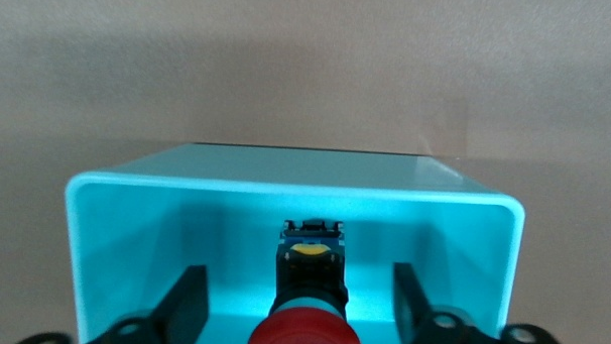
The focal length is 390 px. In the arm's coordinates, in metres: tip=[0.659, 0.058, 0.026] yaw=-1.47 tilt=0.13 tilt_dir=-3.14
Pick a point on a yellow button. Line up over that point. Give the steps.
Yellow button: at (303, 248)
Spot straight below the gripper: (306, 239)
Offset right in the picture ≈ 0.002 m
Offset up in the picture ≈ 0.018 m (measured in the arm's xy plane; from this camera angle, the point appears below the landing spot)
Picture right, in the arm's axes = (cos(yaw), sin(yaw)) = (cos(-1.47), sin(-1.47)) = (0.101, -0.995)
Picture up, in the arm's axes = (-sin(yaw), cos(yaw)) = (0.995, 0.101)
Move = offset right × picture right + offset up × picture up = 0.002 × (0.101, -0.995) + 0.018 × (0.995, 0.101) = (0.018, 0.000) m
Target = tip + move = (0.659, 0.058) + (0.018, 0.000) = (0.677, 0.058) m
Length of the move = √(0.018² + 0.000²) = 0.018 m
Lined up before the move (within 0.02 m)? 0.018 < 0.02, so yes
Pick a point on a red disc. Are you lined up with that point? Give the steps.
Red disc: at (298, 338)
Spot straight below the gripper: (306, 239)
Offset right in the picture ≈ 0.003 m
Offset up in the picture ≈ 0.011 m (measured in the arm's xy plane; from this camera angle, the point appears below the landing spot)
Picture right, in the arm's axes = (cos(yaw), sin(yaw)) = (cos(-1.47), sin(-1.47)) = (0.101, -0.995)
Picture up, in the arm's axes = (-sin(yaw), cos(yaw)) = (0.995, 0.101)
Move = offset right × picture right + offset up × picture up = 0.003 × (0.101, -0.995) + 0.011 × (0.995, 0.101) = (0.011, -0.002) m
Target = tip + move = (0.659, 0.058) + (0.011, -0.002) = (0.670, 0.056) m
Length of the move = √(0.011² + (-0.002)²) = 0.011 m
Lined up (within 0.02 m)? 0.011 < 0.02, so yes
